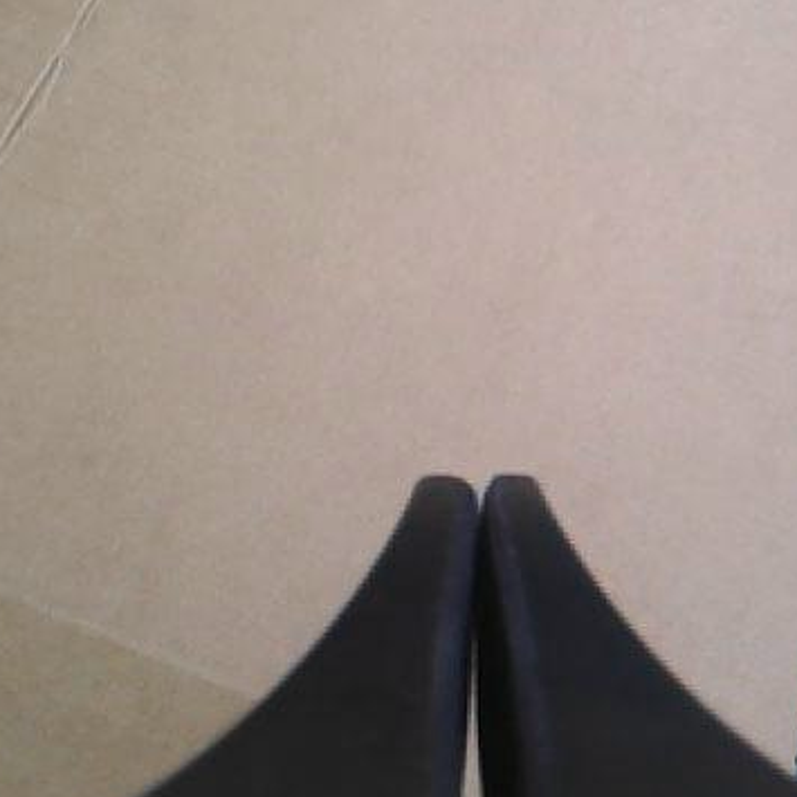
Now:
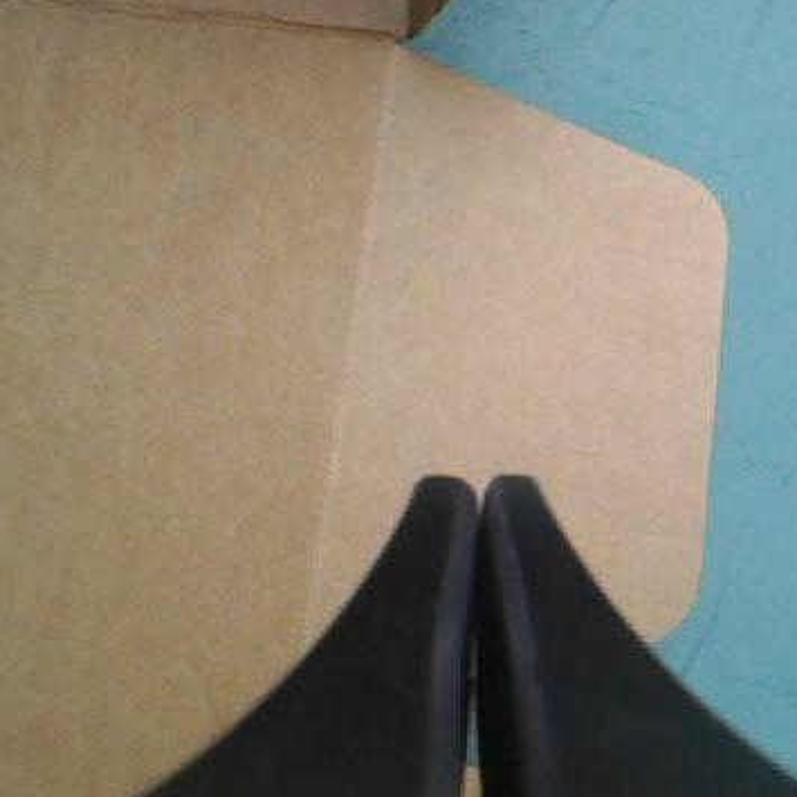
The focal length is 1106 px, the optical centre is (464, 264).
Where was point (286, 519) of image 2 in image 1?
[240, 563]
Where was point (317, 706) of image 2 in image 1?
on the gripper
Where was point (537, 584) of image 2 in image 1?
on the gripper
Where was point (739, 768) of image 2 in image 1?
on the gripper
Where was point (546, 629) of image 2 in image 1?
on the gripper
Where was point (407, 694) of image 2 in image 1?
on the gripper
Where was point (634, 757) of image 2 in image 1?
on the gripper
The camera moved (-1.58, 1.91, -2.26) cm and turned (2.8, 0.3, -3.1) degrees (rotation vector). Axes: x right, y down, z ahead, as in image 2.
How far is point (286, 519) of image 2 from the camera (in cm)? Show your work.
Same point in image 1: (240, 563)
Lens distortion: small
Corrected for the turn = (240, 563) rotated by (-2.8, -0.3, 3.1) degrees = (213, 609)
Shift in y = 609 - 519 = 90 px
Pixels from centre = 609 - 264 = 345 px
Depth = (focal length * move down - pixels from centre * move ahead) / shift = (1106 * 1.91 - 345 * (-2.26)) / 90 = (2112.46 - (-779.7)) / 90 = 2892.16 / 90 = 32.1 cm
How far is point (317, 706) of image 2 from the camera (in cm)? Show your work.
Same point in image 1: it moves with the camera, so can't triangulate
Depth by eye ~ 7.6 cm
